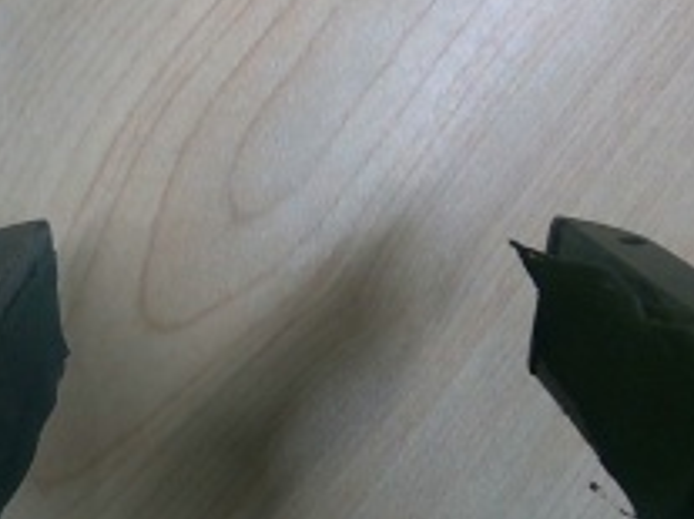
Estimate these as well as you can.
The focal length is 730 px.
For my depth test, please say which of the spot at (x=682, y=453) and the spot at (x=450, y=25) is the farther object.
The spot at (x=450, y=25)

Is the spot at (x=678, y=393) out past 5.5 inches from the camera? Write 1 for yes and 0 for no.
0

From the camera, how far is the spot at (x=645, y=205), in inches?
About 5.4 inches

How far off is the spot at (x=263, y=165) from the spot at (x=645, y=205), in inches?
About 2.7 inches

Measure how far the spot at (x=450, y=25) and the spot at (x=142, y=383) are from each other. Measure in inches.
About 3.0 inches

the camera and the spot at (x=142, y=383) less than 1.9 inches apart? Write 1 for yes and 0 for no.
0

